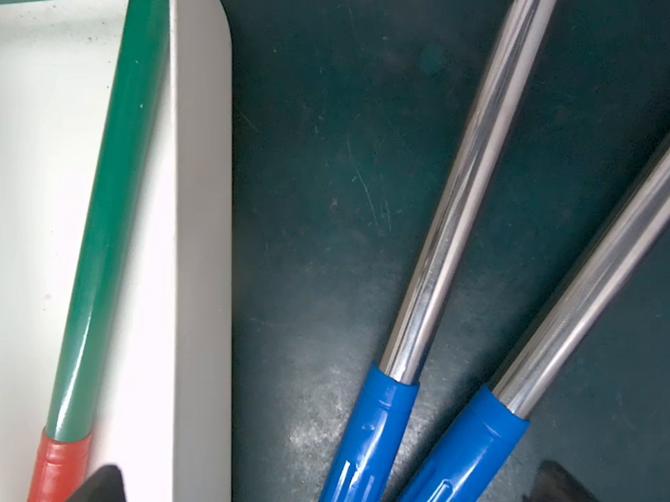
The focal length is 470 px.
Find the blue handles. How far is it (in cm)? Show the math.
Location: (361, 498)
Endpoints: (328, 477), (381, 497)
Apparent size = √((381 - 328)² + (497 - 477)²) = 57 px
True size ≈ 2.7 cm
Distance = focal length · true size / apparent size = 470 · 2.7 / 57 = 22.3 cm
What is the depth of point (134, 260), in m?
0.268
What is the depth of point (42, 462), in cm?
25.9
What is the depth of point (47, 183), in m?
0.275
